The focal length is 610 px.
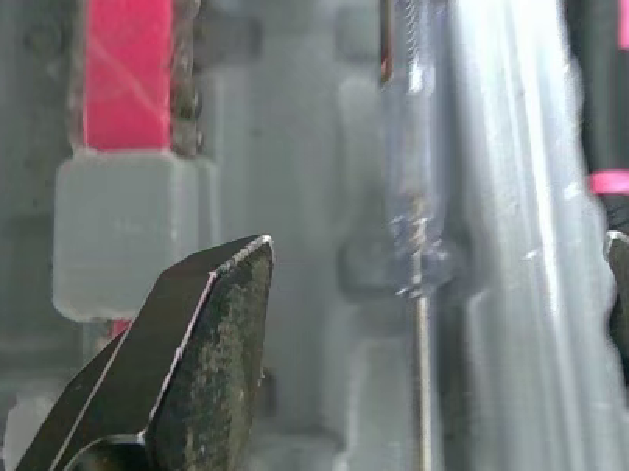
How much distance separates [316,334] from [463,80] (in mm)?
61

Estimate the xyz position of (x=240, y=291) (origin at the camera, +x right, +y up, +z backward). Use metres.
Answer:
(-0.011, -0.008, -0.089)

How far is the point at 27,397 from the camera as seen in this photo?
0.389 feet

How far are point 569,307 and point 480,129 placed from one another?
0.132 ft

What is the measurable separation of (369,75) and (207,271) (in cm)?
6.9

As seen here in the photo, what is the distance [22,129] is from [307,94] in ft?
0.19

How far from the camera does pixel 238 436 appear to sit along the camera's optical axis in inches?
3.46

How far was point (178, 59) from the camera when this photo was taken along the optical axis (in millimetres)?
122

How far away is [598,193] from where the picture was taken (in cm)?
11.8

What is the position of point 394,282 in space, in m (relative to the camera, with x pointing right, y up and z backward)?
(0.016, -0.009, -0.124)

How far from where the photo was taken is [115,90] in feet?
0.40

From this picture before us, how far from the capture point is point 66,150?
0.13 meters

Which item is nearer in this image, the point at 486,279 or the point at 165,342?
the point at 165,342

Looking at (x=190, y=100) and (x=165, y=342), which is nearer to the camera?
(x=165, y=342)

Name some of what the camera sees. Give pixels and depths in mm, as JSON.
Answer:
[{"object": "red insert", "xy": [130, 38], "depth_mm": 122}]

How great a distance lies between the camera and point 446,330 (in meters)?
0.12

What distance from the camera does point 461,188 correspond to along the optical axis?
125 millimetres

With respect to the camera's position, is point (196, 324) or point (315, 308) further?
point (315, 308)
